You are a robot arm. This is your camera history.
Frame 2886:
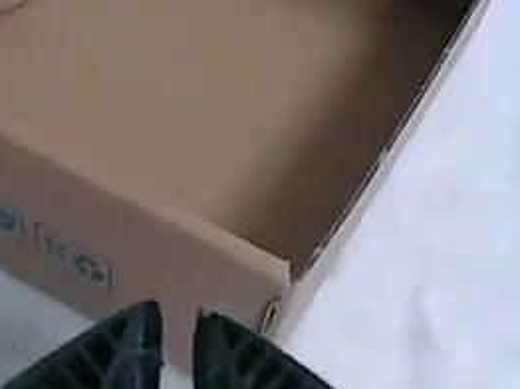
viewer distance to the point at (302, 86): 0.267 m
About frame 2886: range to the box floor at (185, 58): 0.267 m
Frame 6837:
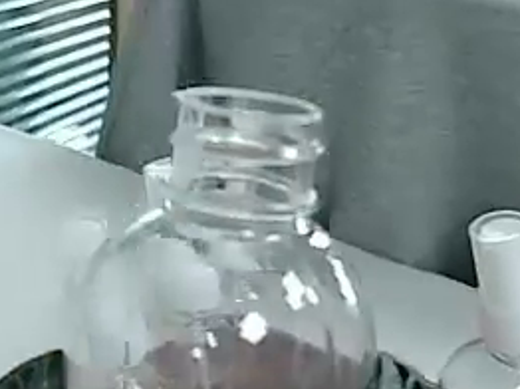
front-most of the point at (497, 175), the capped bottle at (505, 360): The capped bottle at (505, 360)
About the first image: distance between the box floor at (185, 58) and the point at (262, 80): 0.024 m
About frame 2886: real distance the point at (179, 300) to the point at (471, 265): 0.091 m
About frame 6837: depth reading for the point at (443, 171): 0.510 m
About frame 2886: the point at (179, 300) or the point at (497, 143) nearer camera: The point at (179, 300)
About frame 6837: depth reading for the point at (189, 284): 0.121 m
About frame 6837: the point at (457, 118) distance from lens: 0.493 m
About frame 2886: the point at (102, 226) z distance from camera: 0.174 m
